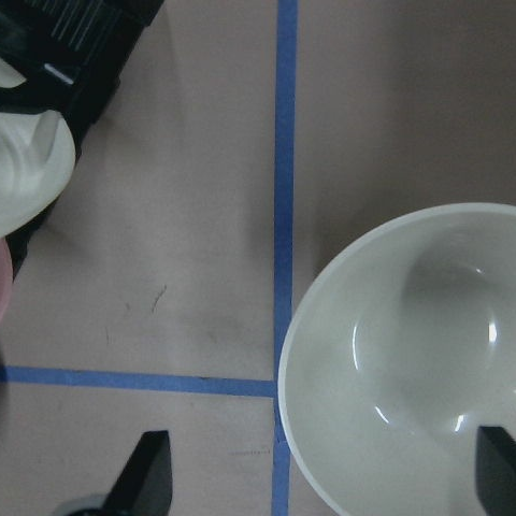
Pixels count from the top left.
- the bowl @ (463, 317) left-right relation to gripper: Right.
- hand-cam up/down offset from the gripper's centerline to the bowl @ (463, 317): 1.7 centimetres up.
